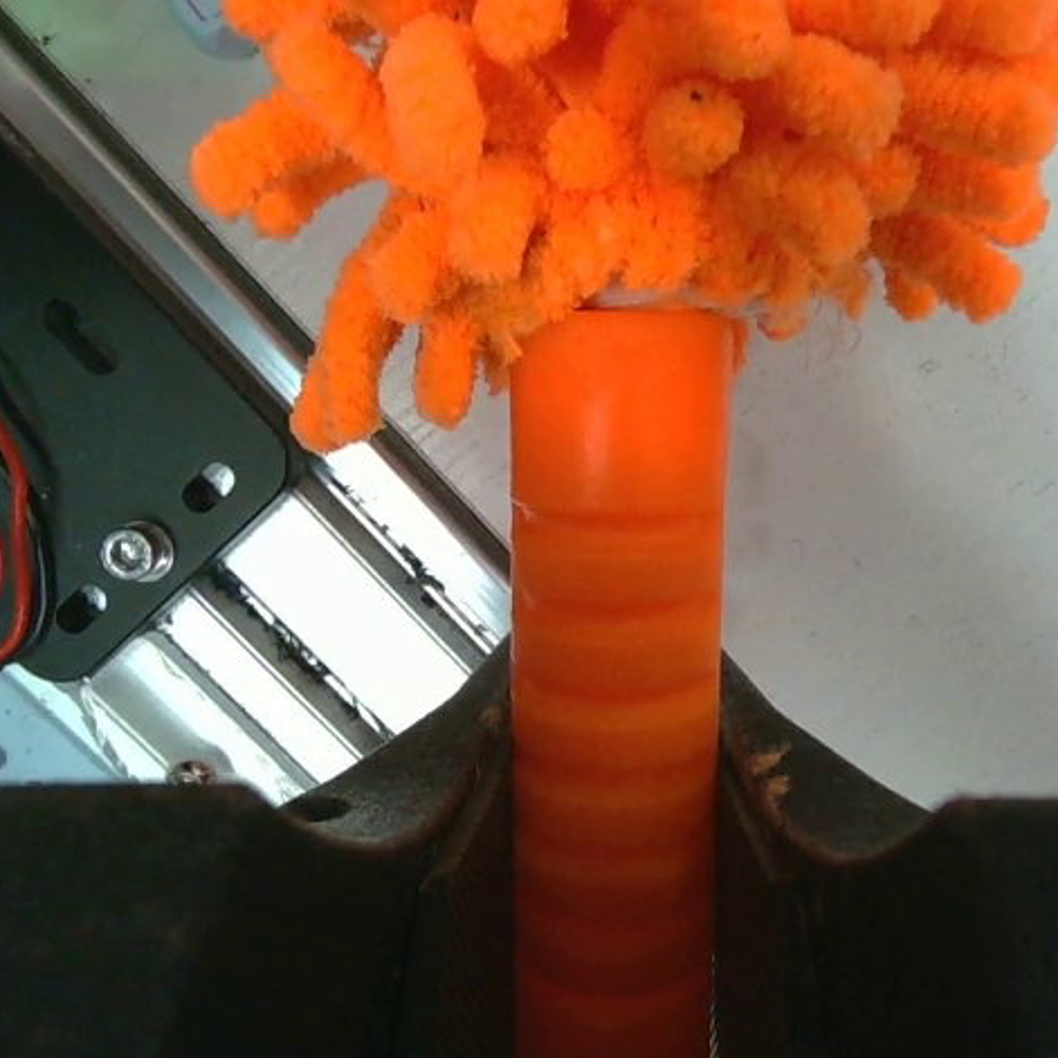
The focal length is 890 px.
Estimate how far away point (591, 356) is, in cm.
8.6
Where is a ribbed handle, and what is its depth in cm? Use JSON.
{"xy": [618, 391], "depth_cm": 8.7}
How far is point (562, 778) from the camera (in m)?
0.095
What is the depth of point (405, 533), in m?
0.180
